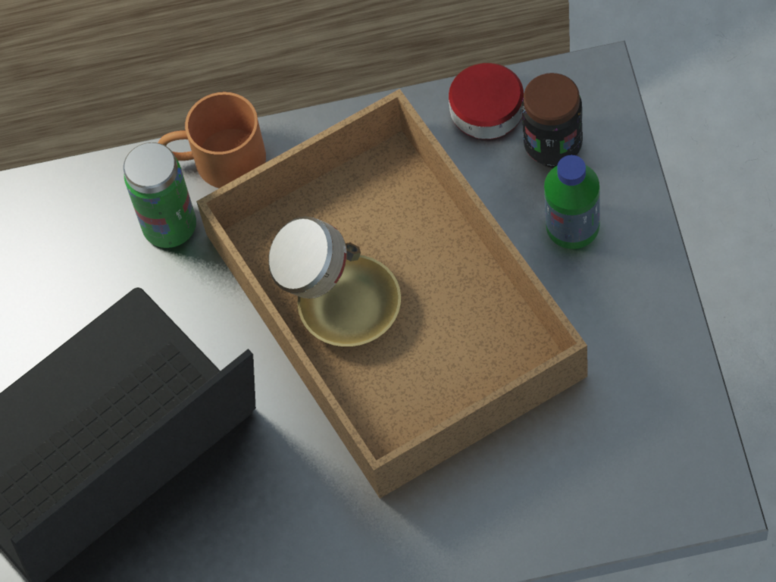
Input: Tell me the distance between the camera and the can near <486, 101>. [meters]
Output: about 2.67 metres
Input: For this image, determine the depth of the jar near <159, 195>. [meters]
Output: about 2.55 metres
Input: From this vantage point, how far off is the point at <176, 356>, in meters?
Output: about 2.58 metres
Input: Depth check: which is nearer the camera, the point at <284, 15> or the mug near <221, 138>?
Output: the mug near <221, 138>
Input: What's the spatial distance between the jar near <159, 195> and the bottle near <572, 203>, in meters?
Output: about 0.44 metres
Input: Please compute the straight-line distance between the mug near <221, 138> and the point at <461, 445>. [meters]
Output: about 0.48 metres
Input: Looking at this photo, what's the depth of the bottle near <572, 203>, in meters?
Output: about 2.54 metres
